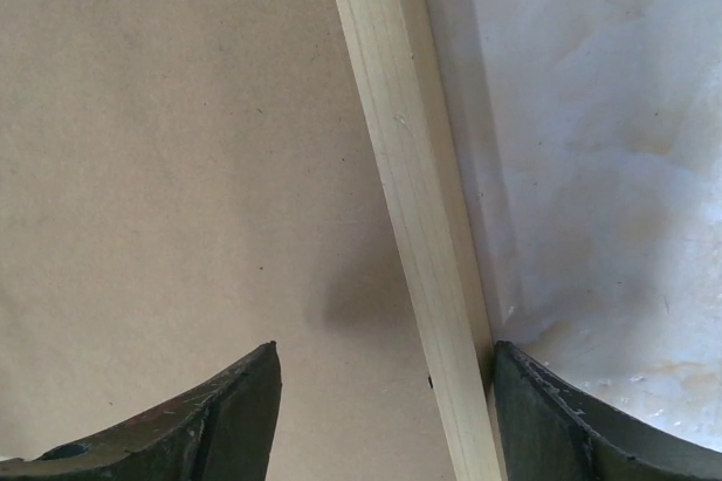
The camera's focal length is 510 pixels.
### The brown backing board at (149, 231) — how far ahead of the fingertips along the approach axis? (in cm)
4.8

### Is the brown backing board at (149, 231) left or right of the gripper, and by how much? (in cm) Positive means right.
-8.4

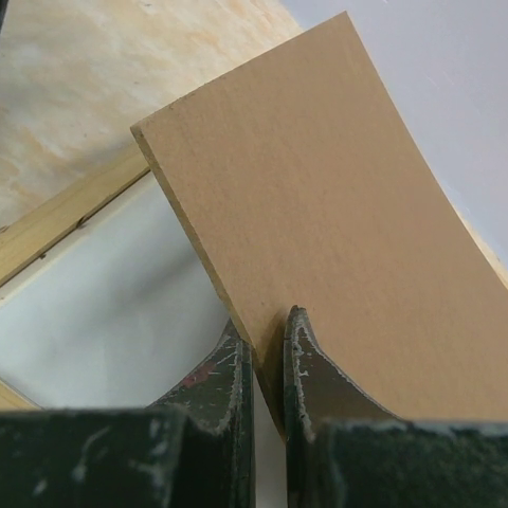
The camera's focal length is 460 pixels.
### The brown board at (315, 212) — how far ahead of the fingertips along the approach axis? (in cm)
5.2

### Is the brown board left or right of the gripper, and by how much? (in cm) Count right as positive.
+1.6

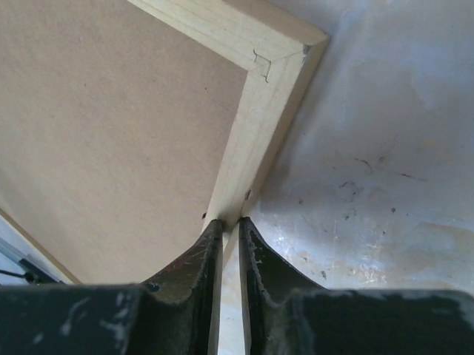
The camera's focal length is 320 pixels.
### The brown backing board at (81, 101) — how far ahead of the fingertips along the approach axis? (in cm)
6.5

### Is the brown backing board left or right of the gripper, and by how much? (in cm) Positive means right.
-8.3

